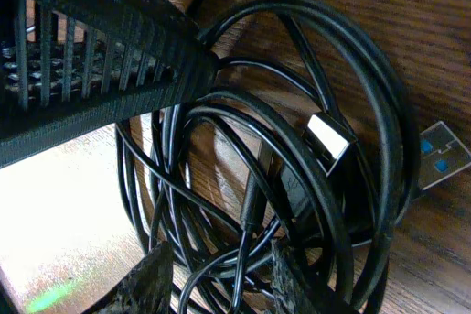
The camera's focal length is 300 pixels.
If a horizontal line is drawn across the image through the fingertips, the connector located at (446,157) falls above it.
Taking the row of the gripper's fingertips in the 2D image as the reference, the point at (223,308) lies below it.
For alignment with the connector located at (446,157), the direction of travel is right.
